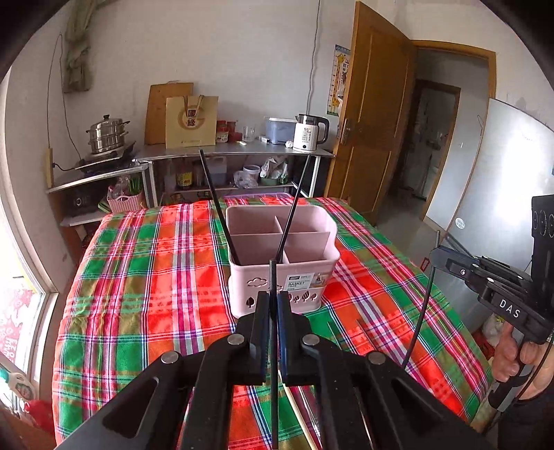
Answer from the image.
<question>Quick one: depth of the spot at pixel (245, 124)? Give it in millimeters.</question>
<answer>Somewhere near 1377 millimeters.</answer>
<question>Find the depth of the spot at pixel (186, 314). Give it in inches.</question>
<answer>11.4 inches or so.</answer>
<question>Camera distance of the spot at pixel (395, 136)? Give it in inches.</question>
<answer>I'd say 56.3 inches.</answer>
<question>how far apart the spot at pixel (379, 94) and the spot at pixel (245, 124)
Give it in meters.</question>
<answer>They're about 1.022 meters apart.</answer>
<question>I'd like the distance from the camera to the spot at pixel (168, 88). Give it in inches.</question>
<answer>I'd say 39.5 inches.</answer>
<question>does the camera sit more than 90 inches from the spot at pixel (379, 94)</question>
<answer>No.</answer>
